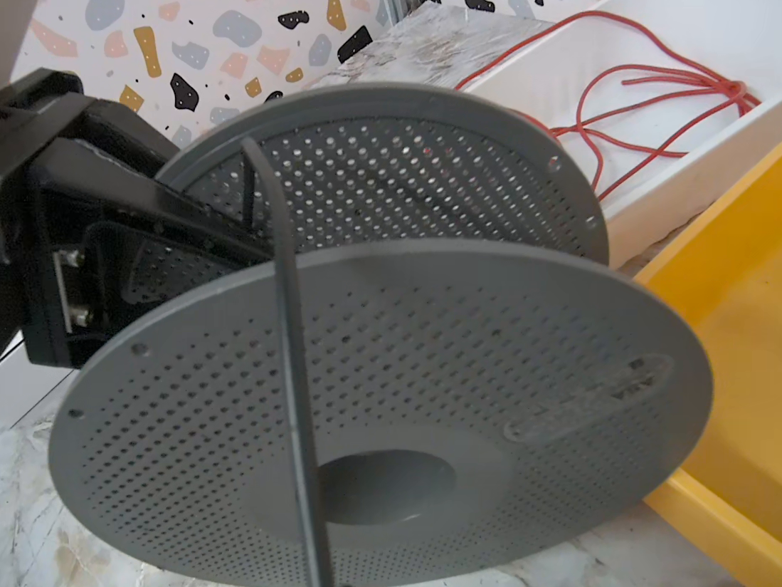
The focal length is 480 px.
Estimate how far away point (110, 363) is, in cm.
10.9
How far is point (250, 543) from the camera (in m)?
0.163
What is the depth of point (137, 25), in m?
0.550
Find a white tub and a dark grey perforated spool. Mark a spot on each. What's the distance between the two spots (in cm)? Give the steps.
White tub: pixel (775, 35), depth ≈ 30.5 cm
Dark grey perforated spool: pixel (395, 160), depth ≈ 14.6 cm
Gap across the image ≈ 29.2 cm
Depth gap = 30.5 − 14.6 = 15.9 cm
Distance = √(gap across the image² + depth gap²) = √(29.2² + 15.9²) = 33.2 cm
